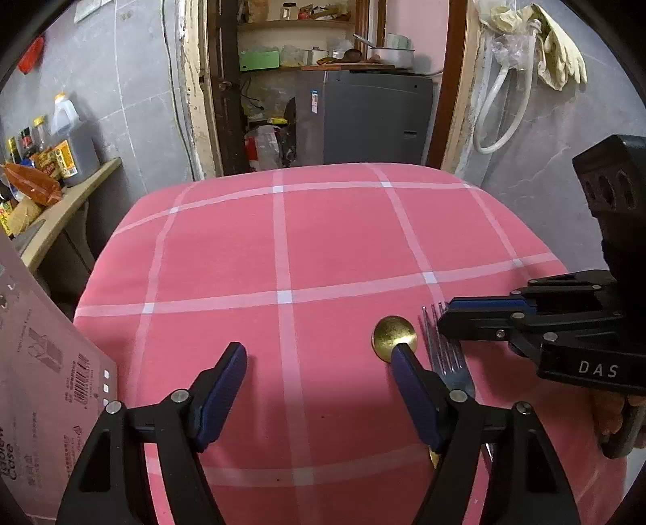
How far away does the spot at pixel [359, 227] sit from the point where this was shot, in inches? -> It's roughly 7.4in from the lens.
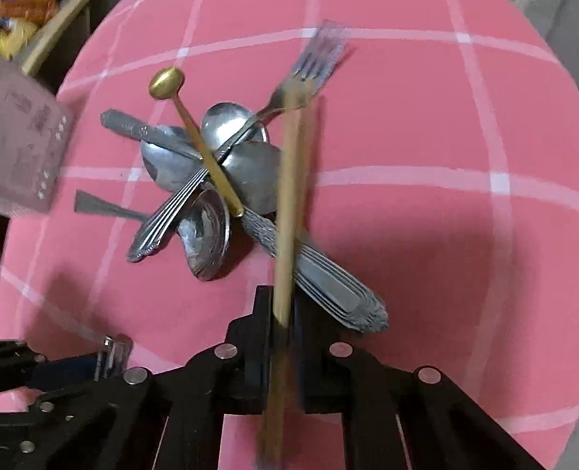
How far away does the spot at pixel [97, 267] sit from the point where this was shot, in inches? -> It's roughly 6.1in from the lens.
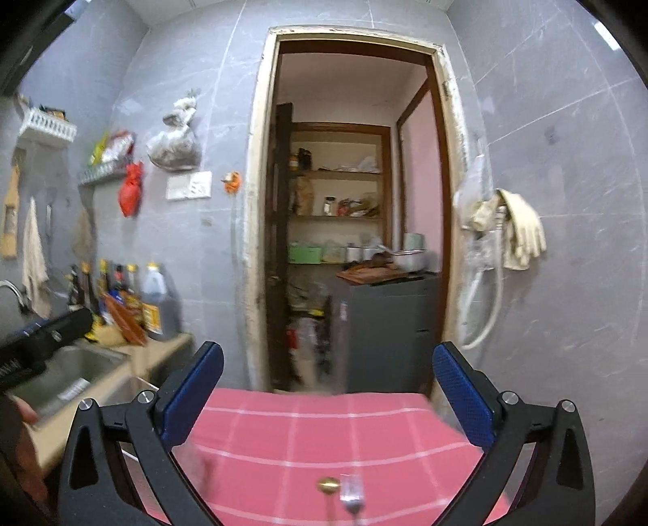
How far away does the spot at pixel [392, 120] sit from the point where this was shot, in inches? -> It's roughly 71.4in from the lens.
